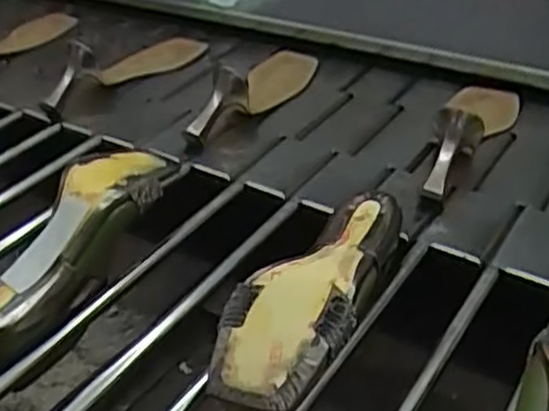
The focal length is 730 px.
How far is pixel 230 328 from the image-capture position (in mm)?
498

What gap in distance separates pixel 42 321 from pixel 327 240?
0.741ft

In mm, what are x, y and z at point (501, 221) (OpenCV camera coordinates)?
(202, 14, 660)

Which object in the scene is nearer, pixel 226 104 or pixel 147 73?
pixel 226 104

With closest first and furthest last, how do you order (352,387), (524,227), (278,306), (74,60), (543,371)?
(543,371), (278,306), (524,227), (352,387), (74,60)

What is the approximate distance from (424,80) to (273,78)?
180mm

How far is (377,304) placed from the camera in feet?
1.850

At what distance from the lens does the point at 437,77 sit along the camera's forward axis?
0.876m

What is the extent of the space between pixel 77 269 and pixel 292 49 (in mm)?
472

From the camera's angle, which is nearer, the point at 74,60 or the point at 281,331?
the point at 281,331

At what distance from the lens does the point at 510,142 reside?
0.769 meters

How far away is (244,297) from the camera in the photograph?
50.4 centimetres

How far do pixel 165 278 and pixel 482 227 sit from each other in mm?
351

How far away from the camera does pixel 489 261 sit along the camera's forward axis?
611 millimetres

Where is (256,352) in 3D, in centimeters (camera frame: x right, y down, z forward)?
(-1.2, 9.8, 48.3)

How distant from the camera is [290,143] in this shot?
2.516 feet

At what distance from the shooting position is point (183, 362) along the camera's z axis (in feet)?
2.473

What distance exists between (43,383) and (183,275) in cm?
18.6

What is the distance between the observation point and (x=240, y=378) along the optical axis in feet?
1.576

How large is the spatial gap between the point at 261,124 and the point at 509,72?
0.966 feet

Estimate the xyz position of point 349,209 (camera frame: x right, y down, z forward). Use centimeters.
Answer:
(6.1, 0.3, 59.8)

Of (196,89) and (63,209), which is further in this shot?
(196,89)

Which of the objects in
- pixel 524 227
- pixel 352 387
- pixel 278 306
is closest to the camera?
pixel 278 306
